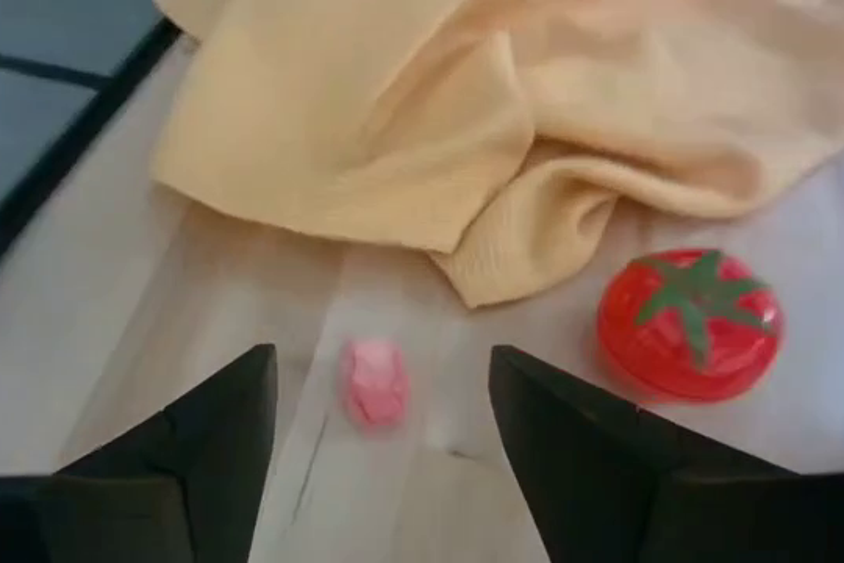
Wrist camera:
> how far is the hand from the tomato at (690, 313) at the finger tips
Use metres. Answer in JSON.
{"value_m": 0.114}
